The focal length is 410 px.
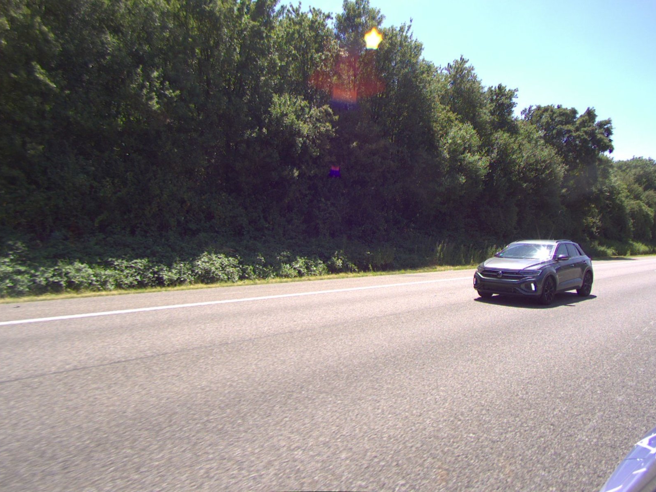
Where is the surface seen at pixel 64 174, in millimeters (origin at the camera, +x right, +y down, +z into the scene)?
(-9273, -2413, 14171)

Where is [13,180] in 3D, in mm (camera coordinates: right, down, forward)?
(-10978, -2215, 14048)

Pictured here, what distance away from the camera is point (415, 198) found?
32328 mm

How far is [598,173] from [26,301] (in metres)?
52.3

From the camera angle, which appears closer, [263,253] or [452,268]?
[263,253]

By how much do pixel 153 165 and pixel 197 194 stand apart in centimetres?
236

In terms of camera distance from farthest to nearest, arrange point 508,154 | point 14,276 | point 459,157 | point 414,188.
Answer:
point 508,154 > point 459,157 > point 414,188 > point 14,276

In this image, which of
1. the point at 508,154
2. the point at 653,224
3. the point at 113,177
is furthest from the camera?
the point at 653,224

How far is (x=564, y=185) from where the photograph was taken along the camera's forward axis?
39.3 m

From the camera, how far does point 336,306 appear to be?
9.17m

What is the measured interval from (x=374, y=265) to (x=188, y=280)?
34.9ft

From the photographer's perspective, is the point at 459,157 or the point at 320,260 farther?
the point at 459,157

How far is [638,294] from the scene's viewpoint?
11.5 meters

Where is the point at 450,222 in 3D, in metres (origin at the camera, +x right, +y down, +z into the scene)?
(9.77, -1.84, 32.68)

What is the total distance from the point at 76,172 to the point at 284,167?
30.9 ft

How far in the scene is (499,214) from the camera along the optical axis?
112 feet

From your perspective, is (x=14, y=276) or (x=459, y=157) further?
(x=459, y=157)

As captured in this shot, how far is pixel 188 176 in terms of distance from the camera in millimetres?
18854

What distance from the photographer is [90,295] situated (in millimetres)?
10615

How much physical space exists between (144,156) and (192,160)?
2.12 m

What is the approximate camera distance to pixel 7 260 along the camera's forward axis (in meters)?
11.9

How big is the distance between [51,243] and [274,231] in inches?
386

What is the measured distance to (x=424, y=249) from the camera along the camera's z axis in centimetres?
2590
